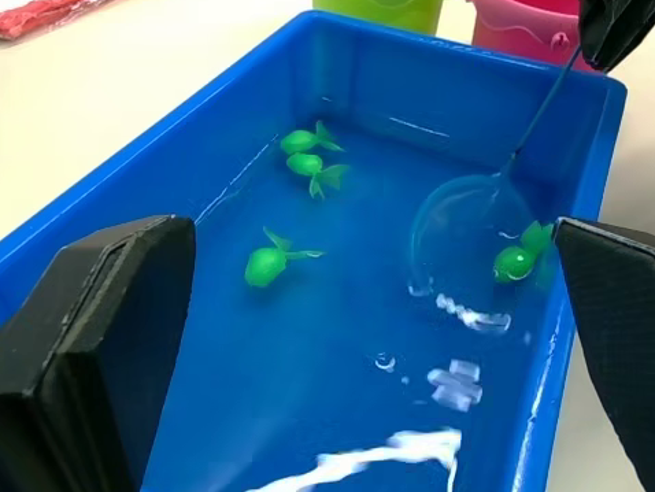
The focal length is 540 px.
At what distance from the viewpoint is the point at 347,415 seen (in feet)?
0.711

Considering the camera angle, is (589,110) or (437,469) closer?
(437,469)

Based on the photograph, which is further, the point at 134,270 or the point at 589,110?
the point at 589,110

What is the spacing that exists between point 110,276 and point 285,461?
0.519 feet

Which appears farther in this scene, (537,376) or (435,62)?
(435,62)

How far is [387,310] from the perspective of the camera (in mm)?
255

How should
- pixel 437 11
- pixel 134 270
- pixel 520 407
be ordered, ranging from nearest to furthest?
pixel 134 270
pixel 520 407
pixel 437 11

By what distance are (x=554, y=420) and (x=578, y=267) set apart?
3.20 inches

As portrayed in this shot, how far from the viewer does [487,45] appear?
337 millimetres

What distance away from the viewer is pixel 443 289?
0.262 m

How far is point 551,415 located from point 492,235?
14.9 cm

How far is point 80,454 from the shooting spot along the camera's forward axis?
0.198 ft

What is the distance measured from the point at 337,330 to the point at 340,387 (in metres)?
0.029

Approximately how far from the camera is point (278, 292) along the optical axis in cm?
26.2

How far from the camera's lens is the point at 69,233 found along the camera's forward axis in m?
0.209

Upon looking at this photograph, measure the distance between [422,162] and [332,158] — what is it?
57 mm

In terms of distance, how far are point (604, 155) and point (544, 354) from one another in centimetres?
12.1

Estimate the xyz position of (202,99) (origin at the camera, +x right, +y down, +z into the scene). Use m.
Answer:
(-0.059, -0.069, 0.259)

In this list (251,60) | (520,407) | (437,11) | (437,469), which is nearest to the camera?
(520,407)

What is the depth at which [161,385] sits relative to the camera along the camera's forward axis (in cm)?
7.6

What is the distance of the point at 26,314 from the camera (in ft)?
0.202

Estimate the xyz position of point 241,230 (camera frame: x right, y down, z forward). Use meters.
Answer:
(-0.045, -0.008, 0.284)

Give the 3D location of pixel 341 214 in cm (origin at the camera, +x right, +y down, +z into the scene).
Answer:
(0.8, -1.8, 30.4)
